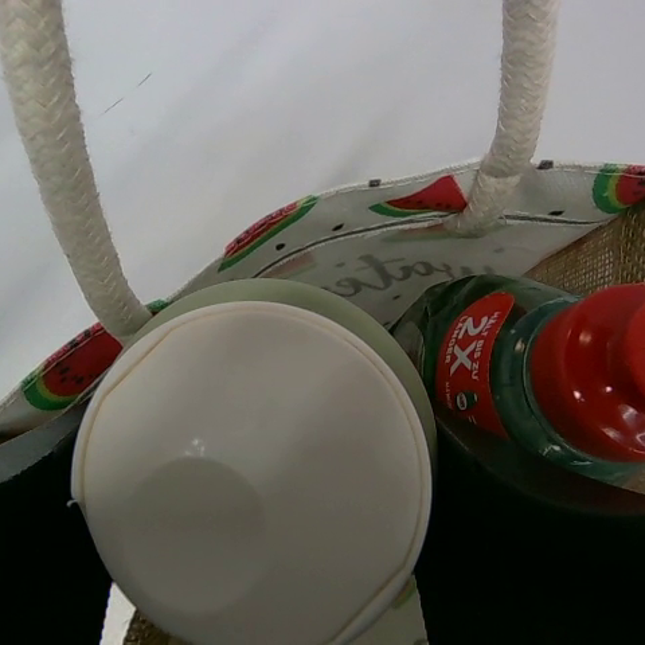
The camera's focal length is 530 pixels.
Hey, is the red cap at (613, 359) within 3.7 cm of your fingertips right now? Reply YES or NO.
NO.
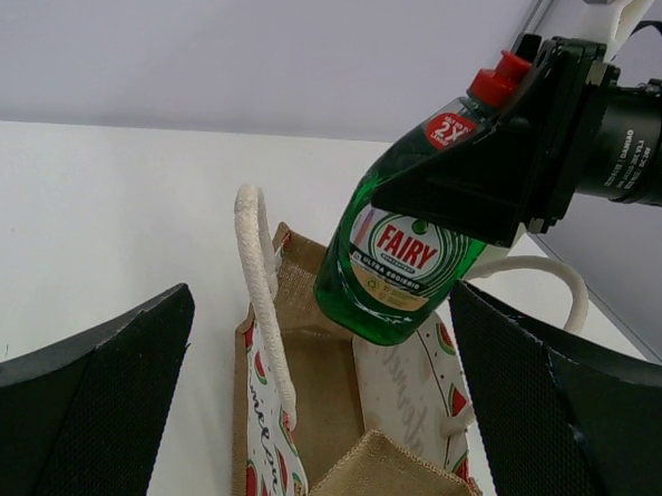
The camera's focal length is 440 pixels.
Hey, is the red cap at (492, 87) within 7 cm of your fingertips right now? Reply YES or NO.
NO.
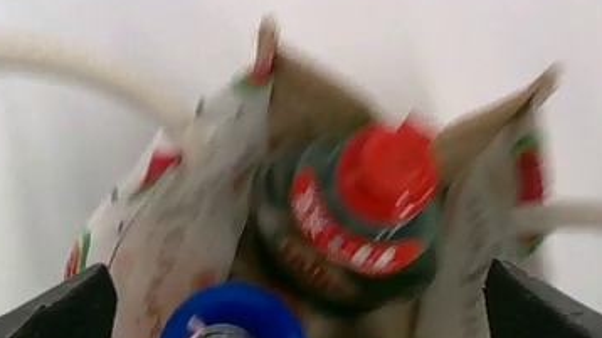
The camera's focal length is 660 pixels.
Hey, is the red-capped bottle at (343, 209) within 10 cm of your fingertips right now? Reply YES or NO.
YES.
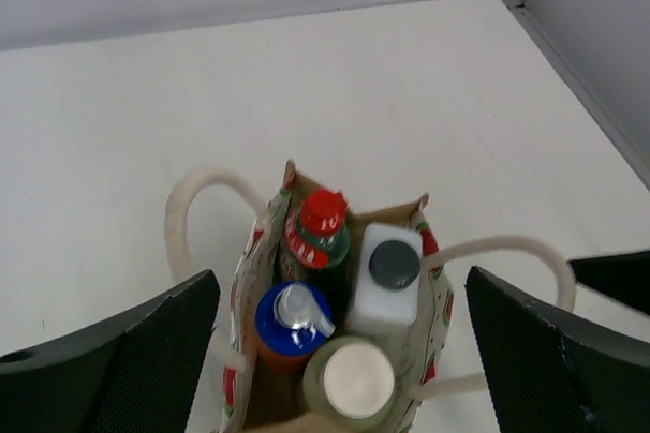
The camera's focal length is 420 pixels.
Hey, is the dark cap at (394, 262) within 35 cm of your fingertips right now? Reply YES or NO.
YES.
